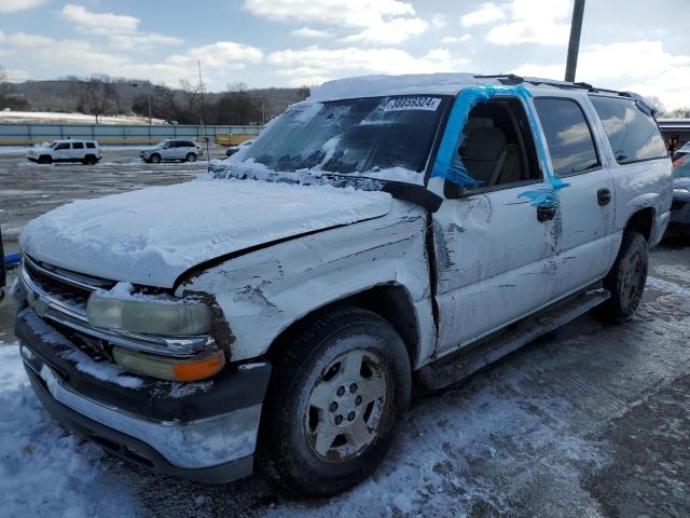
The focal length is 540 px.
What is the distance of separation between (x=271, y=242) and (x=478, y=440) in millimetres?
1672

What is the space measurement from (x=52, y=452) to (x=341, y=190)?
6.28 ft

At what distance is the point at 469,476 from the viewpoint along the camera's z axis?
2.59 metres

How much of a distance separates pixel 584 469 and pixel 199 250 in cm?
217

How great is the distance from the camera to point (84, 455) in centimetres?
262

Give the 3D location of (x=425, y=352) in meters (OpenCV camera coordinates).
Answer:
(0.41, 0.47, 2.72)

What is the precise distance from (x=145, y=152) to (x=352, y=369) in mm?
34759

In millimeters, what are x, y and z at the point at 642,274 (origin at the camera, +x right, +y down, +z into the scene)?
(2683, 141, 4836)

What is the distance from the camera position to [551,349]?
420 centimetres

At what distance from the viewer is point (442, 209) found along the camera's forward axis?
2.64 m

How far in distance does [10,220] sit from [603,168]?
425 inches

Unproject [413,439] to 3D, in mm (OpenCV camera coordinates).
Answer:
(369, 973, 2885)

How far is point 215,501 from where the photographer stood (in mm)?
2408

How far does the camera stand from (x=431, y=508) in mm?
2365

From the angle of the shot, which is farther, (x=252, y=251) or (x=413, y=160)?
(x=413, y=160)

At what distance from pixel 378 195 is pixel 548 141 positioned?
60.3 inches

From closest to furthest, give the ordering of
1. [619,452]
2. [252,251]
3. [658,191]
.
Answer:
[252,251] → [619,452] → [658,191]

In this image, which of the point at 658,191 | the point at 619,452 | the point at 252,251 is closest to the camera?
the point at 252,251

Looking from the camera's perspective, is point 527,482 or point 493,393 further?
point 493,393

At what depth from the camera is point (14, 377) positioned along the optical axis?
329 centimetres

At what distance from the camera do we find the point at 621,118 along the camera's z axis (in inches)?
178

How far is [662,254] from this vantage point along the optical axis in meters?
7.83
